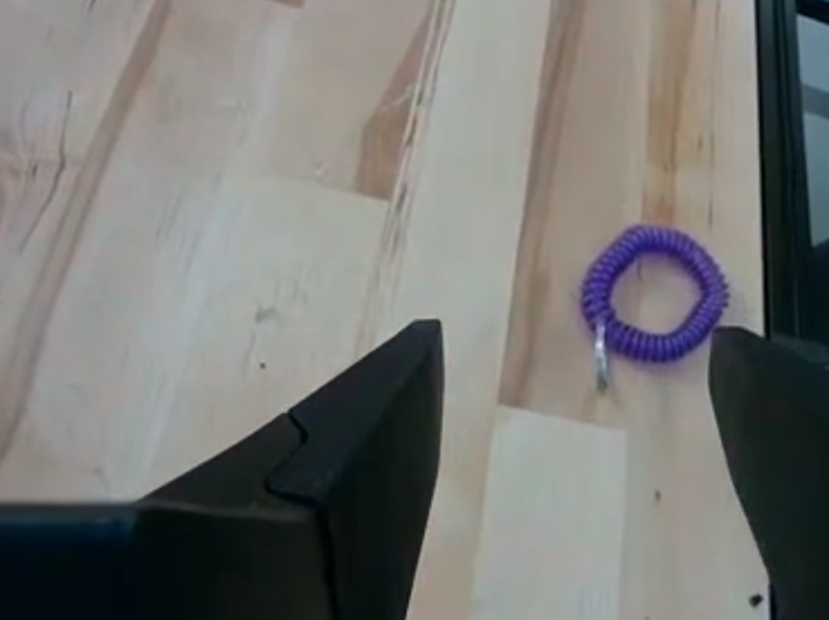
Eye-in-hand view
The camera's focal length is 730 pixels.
(1) how far ahead of the gripper tips is the purple coil @ (648, 347) along its axis
Solution: 4.4 in.
(2) By how much, and which way, is the purple coil @ (648, 347) off to the side of the gripper?
Solution: For the purple coil @ (648, 347): 1.3 in to the right.
